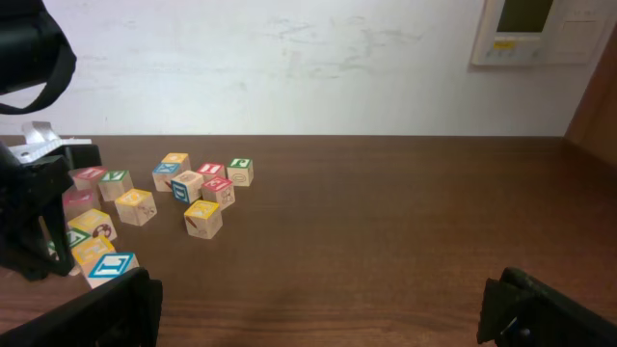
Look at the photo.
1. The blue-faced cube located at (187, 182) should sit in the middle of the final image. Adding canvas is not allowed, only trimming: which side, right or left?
right
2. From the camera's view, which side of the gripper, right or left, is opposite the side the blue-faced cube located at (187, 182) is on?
right
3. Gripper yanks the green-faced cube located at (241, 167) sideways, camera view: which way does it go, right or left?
right
